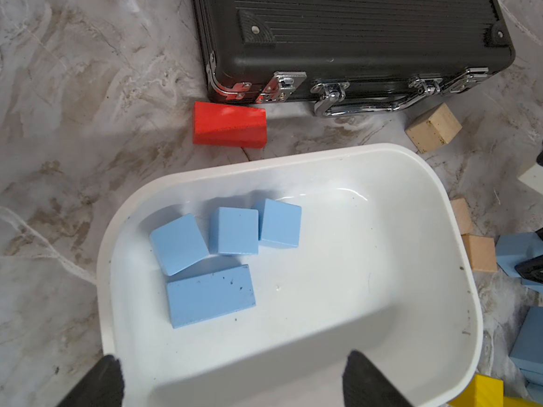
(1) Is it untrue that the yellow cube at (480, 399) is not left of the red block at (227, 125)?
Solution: No
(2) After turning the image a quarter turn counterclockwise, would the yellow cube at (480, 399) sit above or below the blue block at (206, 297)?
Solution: Above
